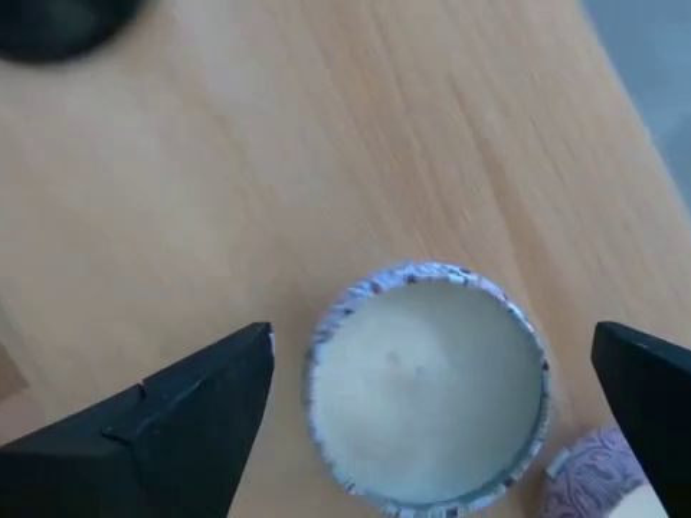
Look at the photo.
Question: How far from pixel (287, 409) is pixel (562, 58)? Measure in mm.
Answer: About 138mm apart.

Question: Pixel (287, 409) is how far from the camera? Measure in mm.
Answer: It's about 143mm away.

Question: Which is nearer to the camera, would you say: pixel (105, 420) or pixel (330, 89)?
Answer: Pixel (105, 420), by the look of it.

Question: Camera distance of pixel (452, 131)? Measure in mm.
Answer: 139mm, roughly.

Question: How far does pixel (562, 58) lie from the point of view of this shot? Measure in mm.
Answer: Depth: 138mm.

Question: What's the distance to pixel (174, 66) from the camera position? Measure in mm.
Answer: Maybe 141mm.

